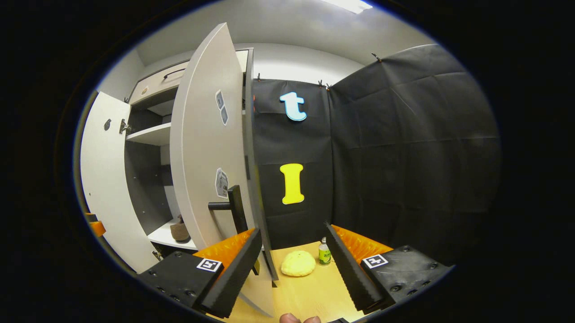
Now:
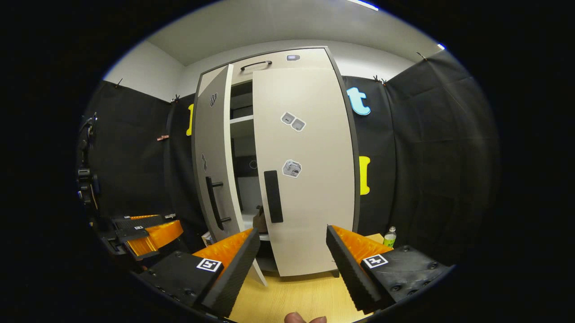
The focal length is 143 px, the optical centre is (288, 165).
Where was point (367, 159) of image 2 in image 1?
[300, 167]
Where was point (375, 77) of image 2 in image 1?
[320, 82]
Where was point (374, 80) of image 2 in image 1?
[318, 84]
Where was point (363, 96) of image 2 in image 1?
[300, 101]
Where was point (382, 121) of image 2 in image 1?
[319, 126]
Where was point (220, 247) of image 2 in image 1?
on the gripper
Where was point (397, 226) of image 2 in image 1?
hidden
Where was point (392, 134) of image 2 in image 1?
[329, 140]
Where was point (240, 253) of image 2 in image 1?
on the gripper
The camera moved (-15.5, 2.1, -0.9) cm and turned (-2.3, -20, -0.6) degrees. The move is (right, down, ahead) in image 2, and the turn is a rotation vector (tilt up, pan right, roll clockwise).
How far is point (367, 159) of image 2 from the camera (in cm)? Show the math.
In image 1: (300, 167)
Lens distortion: too large to triangulate
Depth by eye ≈ 96.2 cm
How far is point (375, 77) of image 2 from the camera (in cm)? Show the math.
In image 1: (320, 82)
Lens distortion: too large to triangulate
Depth by eye ≈ 93.6 cm
